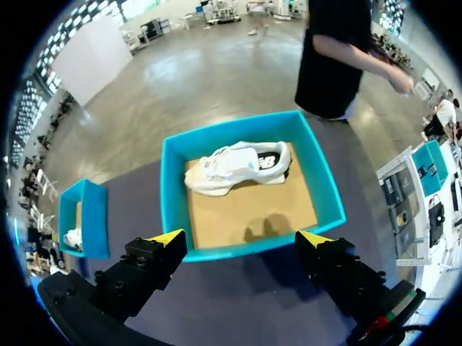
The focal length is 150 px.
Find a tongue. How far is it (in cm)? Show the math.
Location: (238, 158)
Opposite edges: (222, 159), (257, 159)
Size in pixels = 257 - 222 = 35 px
Actual size ~ 8.6 cm
Depth = focal length * actual size / size in pixels = 150 * 8.6 / 35 = 36.9 cm
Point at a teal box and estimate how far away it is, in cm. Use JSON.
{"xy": [287, 126], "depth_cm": 40.6}
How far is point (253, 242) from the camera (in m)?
0.375
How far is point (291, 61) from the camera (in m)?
2.039
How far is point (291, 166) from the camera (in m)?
0.448
